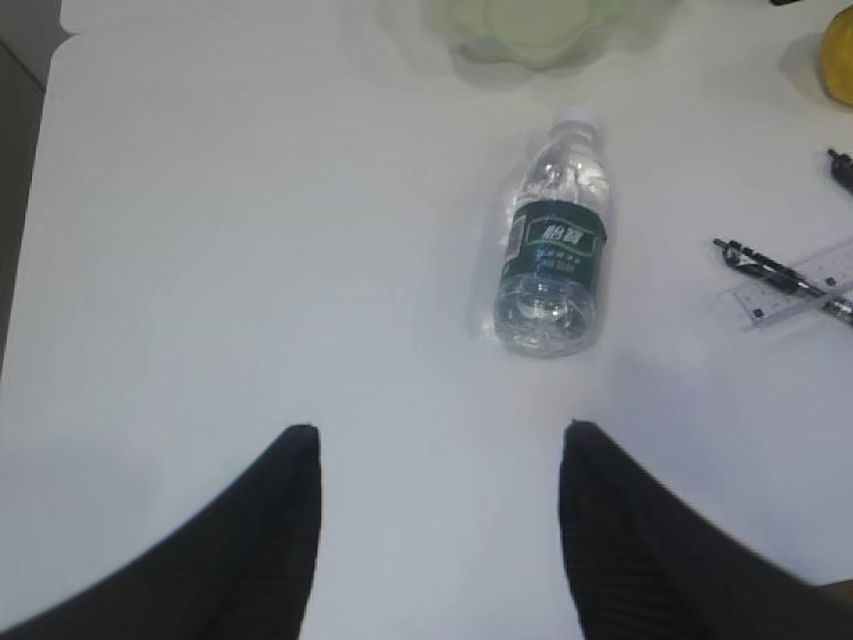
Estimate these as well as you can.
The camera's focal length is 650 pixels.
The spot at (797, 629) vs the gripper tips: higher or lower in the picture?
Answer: lower
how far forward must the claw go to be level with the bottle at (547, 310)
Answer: roughly 25.4 cm
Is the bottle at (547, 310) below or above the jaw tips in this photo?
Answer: above
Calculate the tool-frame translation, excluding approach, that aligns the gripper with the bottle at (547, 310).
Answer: right by 6.6 cm and down by 7.1 cm
